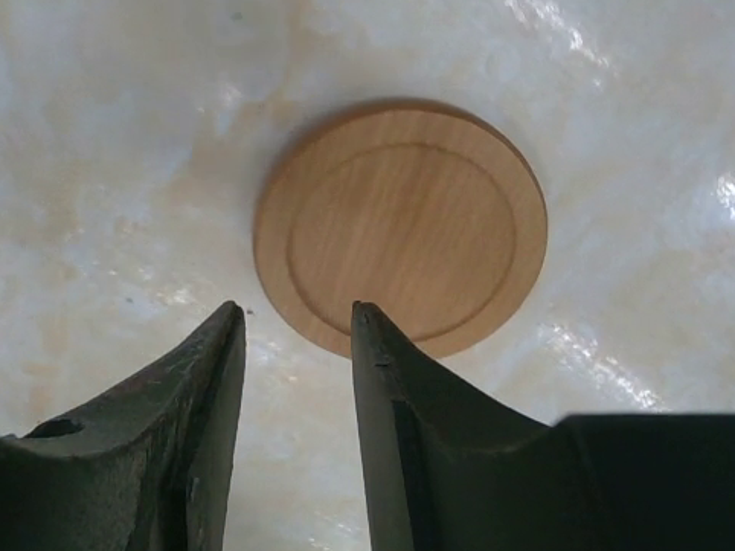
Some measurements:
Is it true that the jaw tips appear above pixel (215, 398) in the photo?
Yes.
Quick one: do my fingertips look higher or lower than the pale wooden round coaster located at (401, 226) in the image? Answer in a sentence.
The fingertips are lower in the image.
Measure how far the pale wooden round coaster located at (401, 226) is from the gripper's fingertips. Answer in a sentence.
The pale wooden round coaster located at (401, 226) sits 52 mm from the gripper's fingertips.
